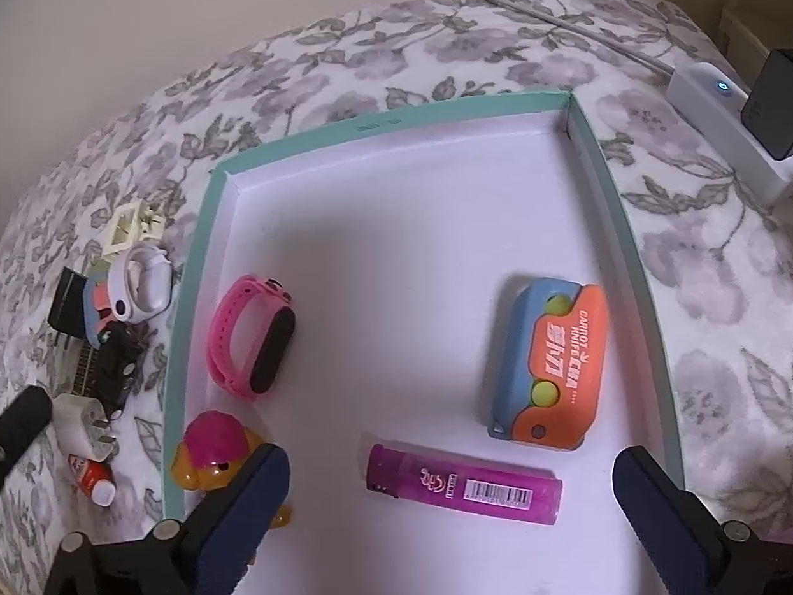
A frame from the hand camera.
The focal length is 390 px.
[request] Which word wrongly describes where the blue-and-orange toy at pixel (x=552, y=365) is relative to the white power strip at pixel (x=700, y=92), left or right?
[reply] right
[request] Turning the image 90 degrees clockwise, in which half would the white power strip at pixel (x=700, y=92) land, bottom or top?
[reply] bottom
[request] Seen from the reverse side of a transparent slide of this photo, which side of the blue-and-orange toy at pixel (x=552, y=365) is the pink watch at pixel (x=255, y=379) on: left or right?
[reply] right
